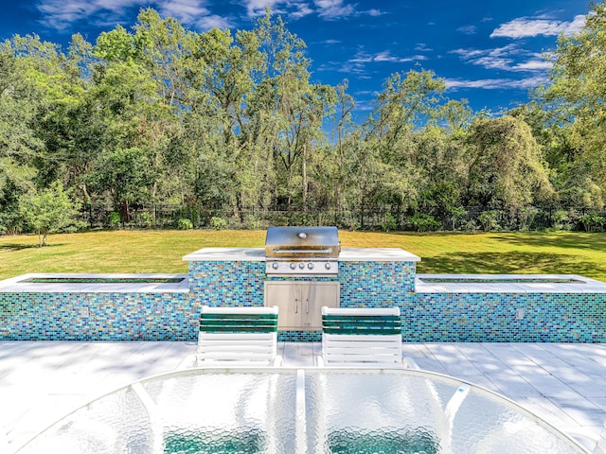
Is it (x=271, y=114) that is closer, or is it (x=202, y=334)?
(x=202, y=334)

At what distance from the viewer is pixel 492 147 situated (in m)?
13.2

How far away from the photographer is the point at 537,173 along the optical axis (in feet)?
41.6

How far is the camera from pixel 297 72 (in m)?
17.9

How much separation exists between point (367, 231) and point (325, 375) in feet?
42.4

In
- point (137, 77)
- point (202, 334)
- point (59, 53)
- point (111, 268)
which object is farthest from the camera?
point (59, 53)

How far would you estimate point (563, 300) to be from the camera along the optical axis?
4195 millimetres

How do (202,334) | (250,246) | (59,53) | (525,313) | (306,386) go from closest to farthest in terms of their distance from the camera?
(306,386) → (202,334) → (525,313) → (250,246) → (59,53)

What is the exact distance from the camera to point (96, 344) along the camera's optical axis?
413cm

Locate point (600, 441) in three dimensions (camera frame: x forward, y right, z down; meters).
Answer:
(1.91, 1.45, 1.04)

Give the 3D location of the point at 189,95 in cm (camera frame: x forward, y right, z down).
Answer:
(1688, -488, -570)

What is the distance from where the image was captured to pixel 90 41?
69.1 ft

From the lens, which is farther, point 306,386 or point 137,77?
point 137,77

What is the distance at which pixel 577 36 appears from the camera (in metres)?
8.41

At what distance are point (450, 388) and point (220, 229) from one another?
13.5 m

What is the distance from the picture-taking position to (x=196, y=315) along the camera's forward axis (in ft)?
13.9

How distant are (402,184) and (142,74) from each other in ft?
43.3

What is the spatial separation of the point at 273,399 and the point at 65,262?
29.0ft

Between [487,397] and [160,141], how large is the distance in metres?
16.1

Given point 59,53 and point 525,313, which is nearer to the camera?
point 525,313

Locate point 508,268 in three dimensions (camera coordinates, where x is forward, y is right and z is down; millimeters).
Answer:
(8648, 4553, 911)

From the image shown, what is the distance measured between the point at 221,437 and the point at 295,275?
2445 mm

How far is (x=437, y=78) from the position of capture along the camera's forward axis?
1761 cm
